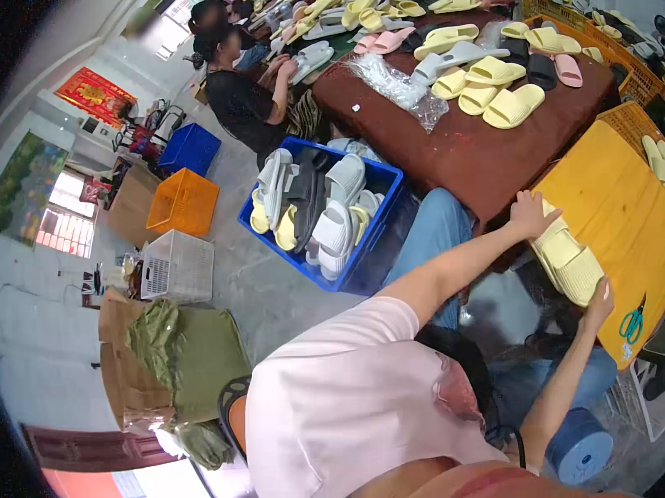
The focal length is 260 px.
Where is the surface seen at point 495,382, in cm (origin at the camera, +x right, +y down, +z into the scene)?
(36.2, 31.1, 44.1)

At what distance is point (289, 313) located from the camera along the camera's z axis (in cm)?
139.0

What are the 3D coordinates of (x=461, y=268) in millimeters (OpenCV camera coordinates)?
(213, 32, 386)

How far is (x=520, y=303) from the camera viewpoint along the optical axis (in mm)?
823

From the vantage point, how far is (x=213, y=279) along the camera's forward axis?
6.065 feet

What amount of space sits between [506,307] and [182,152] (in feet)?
9.663

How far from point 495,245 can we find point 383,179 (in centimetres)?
72.5

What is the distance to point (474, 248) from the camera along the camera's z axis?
409 mm

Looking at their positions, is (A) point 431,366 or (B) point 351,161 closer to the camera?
(A) point 431,366

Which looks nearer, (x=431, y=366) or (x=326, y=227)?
(x=431, y=366)

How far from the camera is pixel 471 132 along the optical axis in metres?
0.584

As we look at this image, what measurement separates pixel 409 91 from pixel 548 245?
2.062 feet

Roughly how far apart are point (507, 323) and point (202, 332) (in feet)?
4.987

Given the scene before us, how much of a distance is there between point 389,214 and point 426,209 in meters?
0.232

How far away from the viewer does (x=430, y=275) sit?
373 mm

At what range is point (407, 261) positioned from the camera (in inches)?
24.75

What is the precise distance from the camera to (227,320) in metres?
1.536

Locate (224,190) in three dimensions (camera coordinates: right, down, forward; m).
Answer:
(-0.994, -0.528, 2.161)

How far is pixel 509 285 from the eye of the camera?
858 millimetres

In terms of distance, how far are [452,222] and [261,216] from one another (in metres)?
0.781
